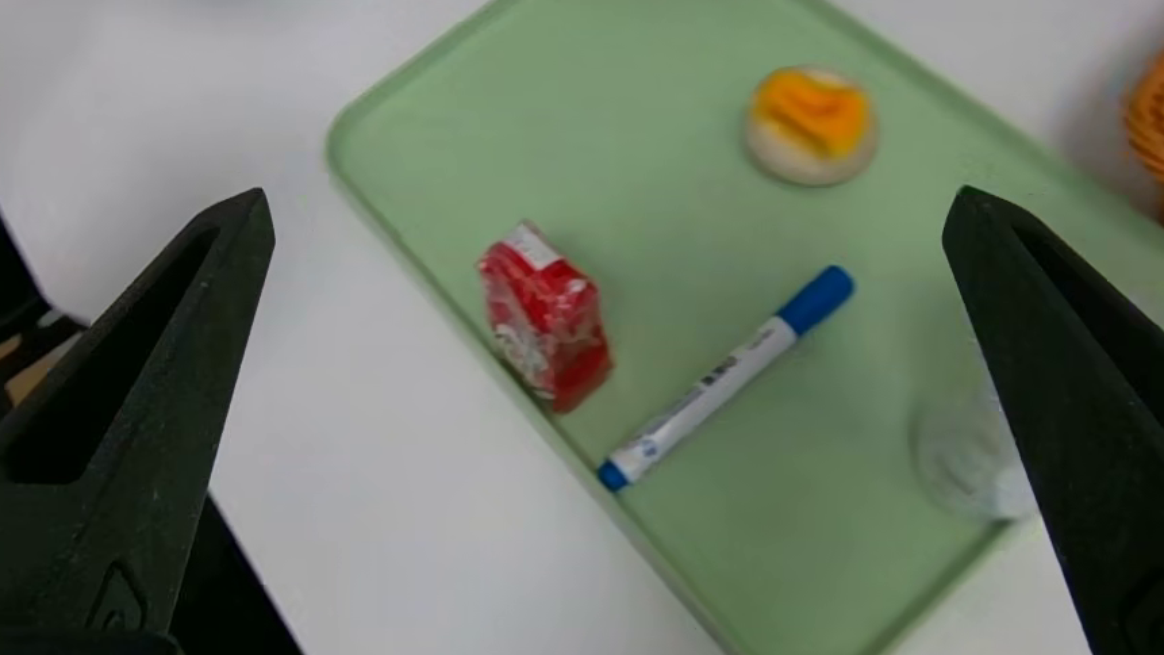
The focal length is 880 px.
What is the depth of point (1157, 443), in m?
0.08
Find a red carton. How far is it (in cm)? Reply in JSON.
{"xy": [544, 301], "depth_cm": 33.5}
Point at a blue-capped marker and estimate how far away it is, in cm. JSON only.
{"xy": [826, 291], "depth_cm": 40.0}
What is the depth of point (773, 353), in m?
0.39
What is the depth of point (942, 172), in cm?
43.3
